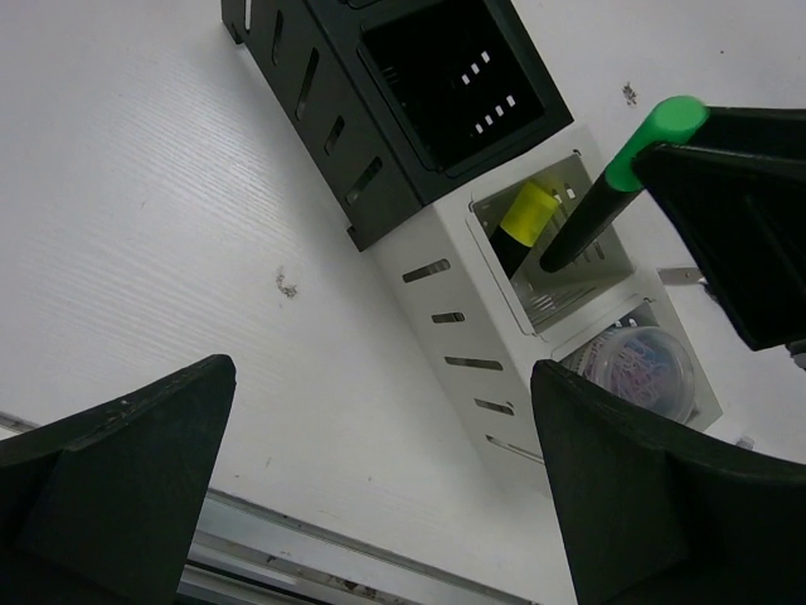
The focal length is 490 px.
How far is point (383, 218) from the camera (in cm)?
28.4
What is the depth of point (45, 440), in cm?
8.2
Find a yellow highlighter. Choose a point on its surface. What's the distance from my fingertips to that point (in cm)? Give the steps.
Where the fingertips would meet: pixel (379, 366), depth ~ 14.9 cm
Yellow highlighter: pixel (516, 236), depth ~ 29.9 cm
Ahead = object depth - fingertip depth = 29.9 - 14.9 = 15.0 cm
Right of the fingertips ~ 7.8 cm
Down from the fingertips ~ -6.2 cm
Straight-line distance = sqrt(ahead**2 + right**2 + down**2) = sqrt(15.0**2 + 7.8**2 + (-6.2)**2) = 18.0 cm
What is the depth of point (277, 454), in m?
0.331
